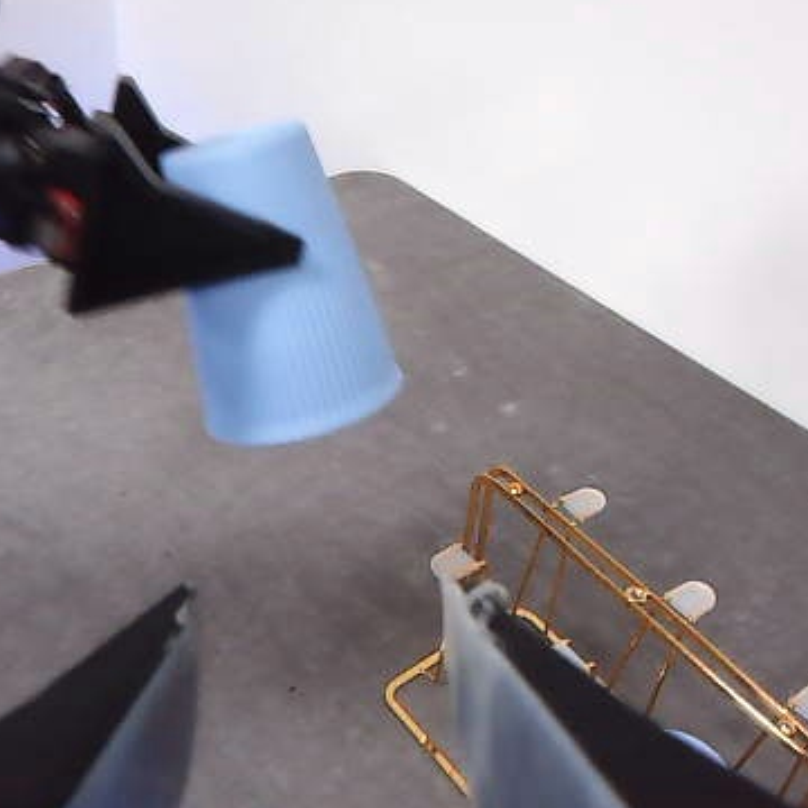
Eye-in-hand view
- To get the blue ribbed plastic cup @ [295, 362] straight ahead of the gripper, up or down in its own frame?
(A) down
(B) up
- A
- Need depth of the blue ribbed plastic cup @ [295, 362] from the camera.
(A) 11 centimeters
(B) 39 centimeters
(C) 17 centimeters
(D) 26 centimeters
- B
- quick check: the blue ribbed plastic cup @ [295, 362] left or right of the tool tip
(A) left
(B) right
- A
